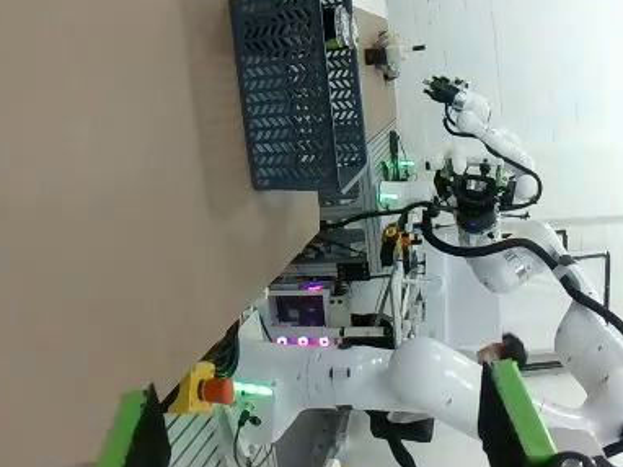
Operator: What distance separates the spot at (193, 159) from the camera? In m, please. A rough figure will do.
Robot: Around 0.65 meters
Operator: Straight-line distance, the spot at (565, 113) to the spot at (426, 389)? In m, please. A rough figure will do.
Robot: Around 3.95 meters
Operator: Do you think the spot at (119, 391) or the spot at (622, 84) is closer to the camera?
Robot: The spot at (119, 391)
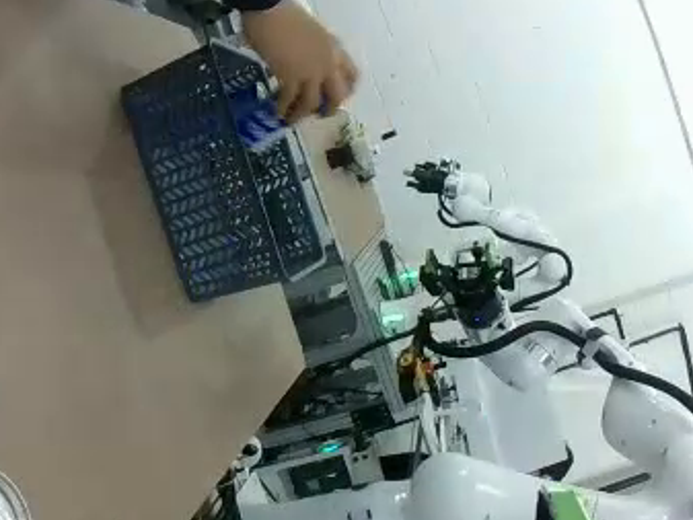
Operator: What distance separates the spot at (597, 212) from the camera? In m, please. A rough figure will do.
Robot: Around 4.52 meters
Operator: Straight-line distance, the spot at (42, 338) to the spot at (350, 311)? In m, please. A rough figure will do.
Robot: Around 2.55 meters
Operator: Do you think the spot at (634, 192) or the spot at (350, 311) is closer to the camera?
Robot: The spot at (350, 311)
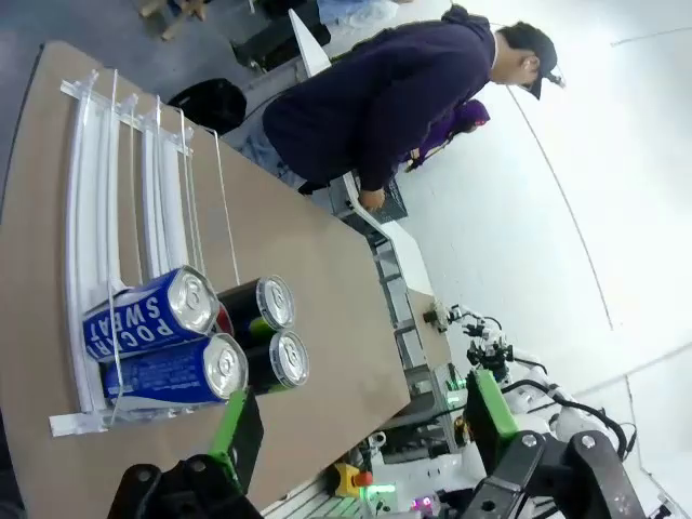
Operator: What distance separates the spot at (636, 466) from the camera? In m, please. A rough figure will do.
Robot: Around 3.49 meters
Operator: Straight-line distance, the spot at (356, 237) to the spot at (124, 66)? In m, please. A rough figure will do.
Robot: Around 1.53 meters
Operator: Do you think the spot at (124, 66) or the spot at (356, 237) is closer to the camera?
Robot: The spot at (356, 237)
